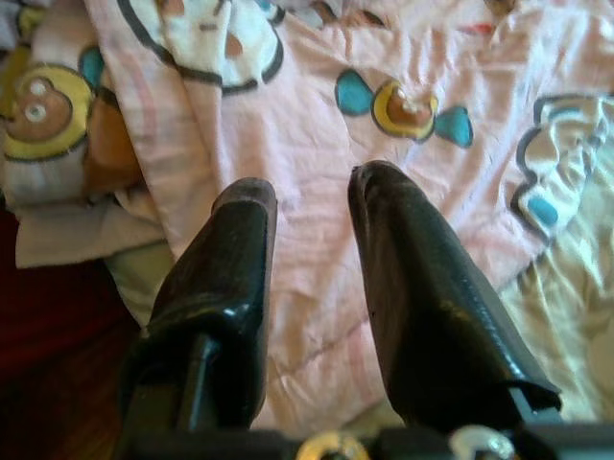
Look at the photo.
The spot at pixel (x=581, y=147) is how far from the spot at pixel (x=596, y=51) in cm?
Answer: approx 13.1 cm
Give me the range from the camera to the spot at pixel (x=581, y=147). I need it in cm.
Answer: It's 36.1 cm away.
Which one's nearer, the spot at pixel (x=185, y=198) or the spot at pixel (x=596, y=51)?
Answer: The spot at pixel (x=185, y=198), I think.
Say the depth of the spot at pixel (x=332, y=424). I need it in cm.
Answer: The spot at pixel (x=332, y=424) sits about 25.5 cm away.
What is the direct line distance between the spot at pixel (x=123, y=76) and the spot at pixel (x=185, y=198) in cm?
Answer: It's about 10.3 cm.
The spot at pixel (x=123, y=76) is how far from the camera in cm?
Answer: Its depth is about 28.6 cm.
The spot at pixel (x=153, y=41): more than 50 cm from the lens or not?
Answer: Nope
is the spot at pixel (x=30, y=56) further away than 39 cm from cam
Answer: Nope
